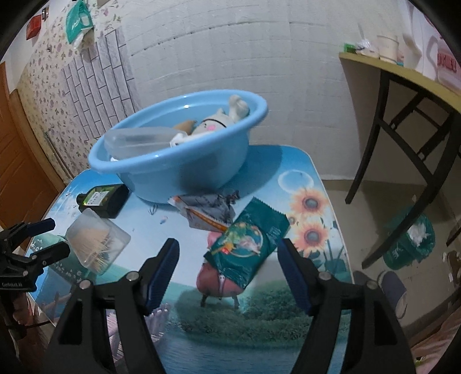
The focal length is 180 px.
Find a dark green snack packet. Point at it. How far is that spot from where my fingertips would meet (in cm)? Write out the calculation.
Where the fingertips would meet: pixel (230, 242), depth ≈ 12.9 cm
Dark green snack packet: pixel (237, 255), depth ≈ 15.2 cm
Ahead = object depth − fingertip depth = 15.2 − 12.9 = 2.3 cm
Right of the fingertips ≈ 0.7 cm
Down from the fingertips ≈ 1.8 cm
Distance = √(ahead² + right² + down²) = √(2.3² + 0.7² + 1.8²) = 3.0 cm
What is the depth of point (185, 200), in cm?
17.5
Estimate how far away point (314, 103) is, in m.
0.600
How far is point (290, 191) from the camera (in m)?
0.213
